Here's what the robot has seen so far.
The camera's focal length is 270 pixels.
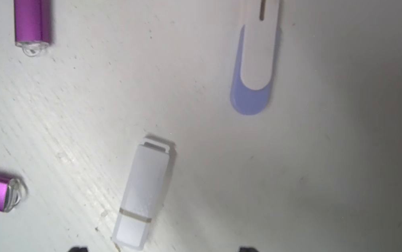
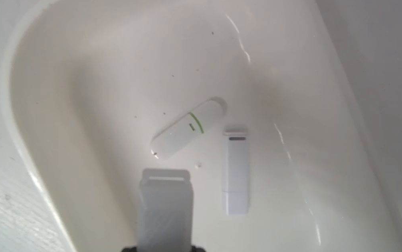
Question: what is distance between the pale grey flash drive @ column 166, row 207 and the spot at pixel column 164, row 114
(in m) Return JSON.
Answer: {"answer_m": 0.112}

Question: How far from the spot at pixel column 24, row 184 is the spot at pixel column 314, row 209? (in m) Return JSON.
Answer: {"answer_m": 0.219}

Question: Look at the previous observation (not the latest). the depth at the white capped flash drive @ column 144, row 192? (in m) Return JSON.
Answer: {"answer_m": 0.144}

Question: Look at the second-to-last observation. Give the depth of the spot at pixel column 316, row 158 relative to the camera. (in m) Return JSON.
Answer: {"answer_m": 0.155}

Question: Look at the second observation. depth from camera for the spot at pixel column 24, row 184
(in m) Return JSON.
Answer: {"answer_m": 0.174}

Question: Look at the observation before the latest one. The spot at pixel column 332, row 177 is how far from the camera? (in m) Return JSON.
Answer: {"answer_m": 0.156}

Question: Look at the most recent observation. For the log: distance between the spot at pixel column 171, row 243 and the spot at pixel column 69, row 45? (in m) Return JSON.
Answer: {"answer_m": 0.147}

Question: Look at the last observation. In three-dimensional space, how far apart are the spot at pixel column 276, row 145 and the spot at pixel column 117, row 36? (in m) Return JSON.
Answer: {"answer_m": 0.140}

